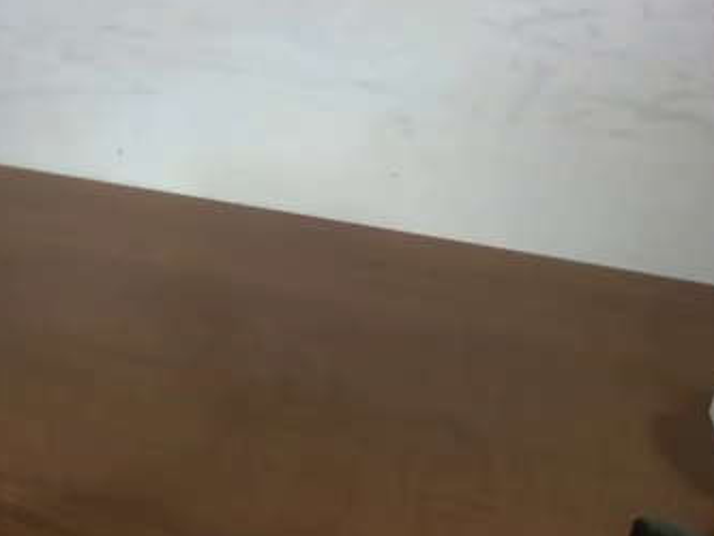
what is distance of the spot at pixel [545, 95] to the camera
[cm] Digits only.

56.9

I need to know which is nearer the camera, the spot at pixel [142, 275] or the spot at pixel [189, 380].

spot at pixel [189, 380]

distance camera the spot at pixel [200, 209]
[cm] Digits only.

64.6

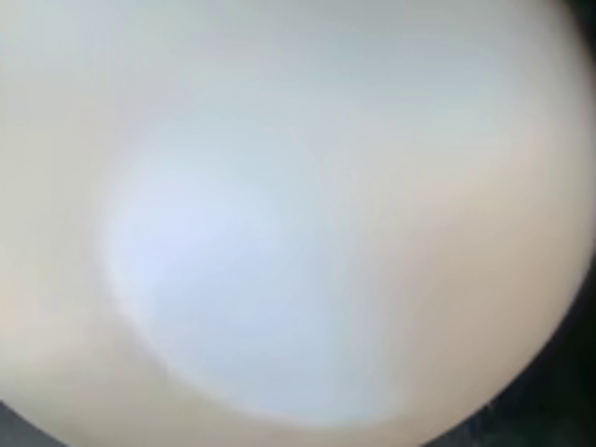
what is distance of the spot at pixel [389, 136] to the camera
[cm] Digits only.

7.1

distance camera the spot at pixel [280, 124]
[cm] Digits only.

7.0

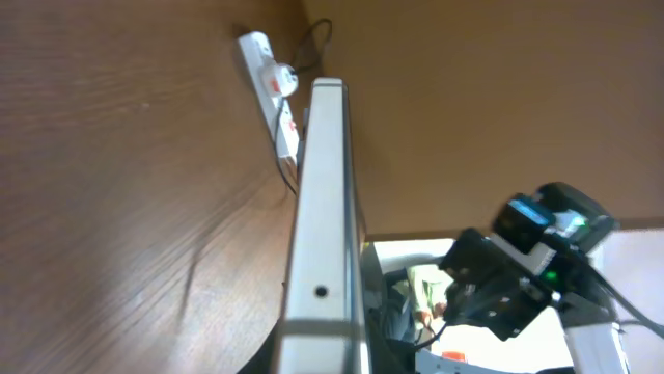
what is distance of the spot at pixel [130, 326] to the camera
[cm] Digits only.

28.7

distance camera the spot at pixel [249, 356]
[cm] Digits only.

42.9

